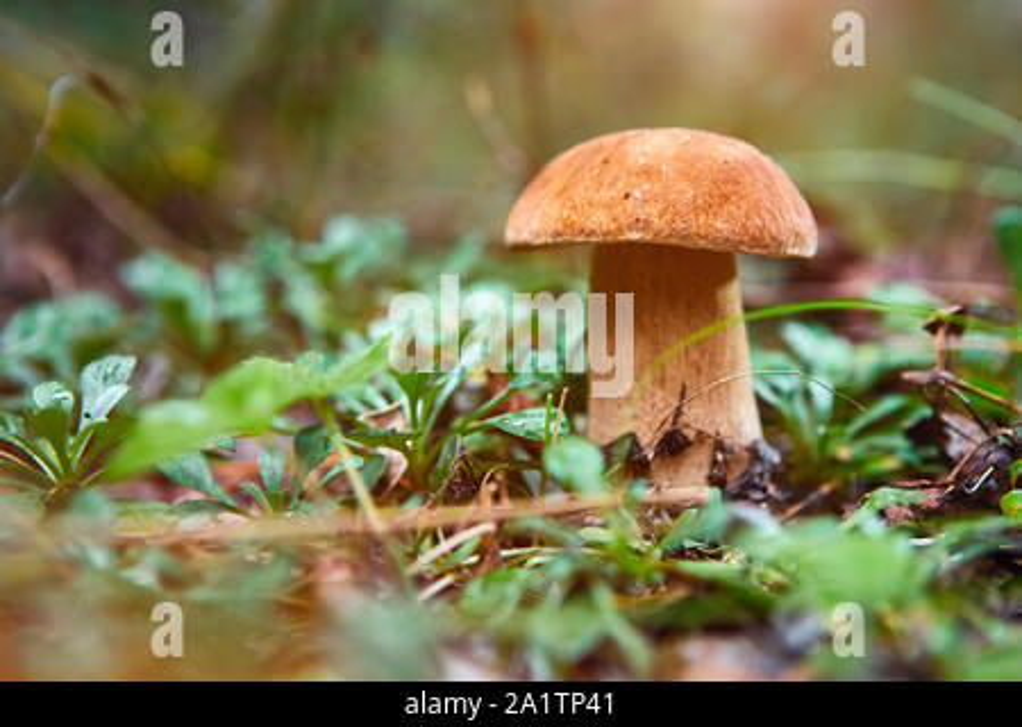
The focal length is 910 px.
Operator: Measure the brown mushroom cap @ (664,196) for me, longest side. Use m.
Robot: About 0.072 meters.
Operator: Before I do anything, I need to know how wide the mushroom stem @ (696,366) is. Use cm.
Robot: About 4.4 centimeters.
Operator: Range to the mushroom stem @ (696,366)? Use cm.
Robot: About 26.3 centimeters.
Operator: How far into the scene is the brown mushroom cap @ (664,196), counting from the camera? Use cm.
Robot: About 22.5 centimeters.
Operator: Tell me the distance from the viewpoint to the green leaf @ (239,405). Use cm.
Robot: About 16.6 centimeters.
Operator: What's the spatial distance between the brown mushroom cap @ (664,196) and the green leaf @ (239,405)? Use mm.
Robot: About 117 millimeters.
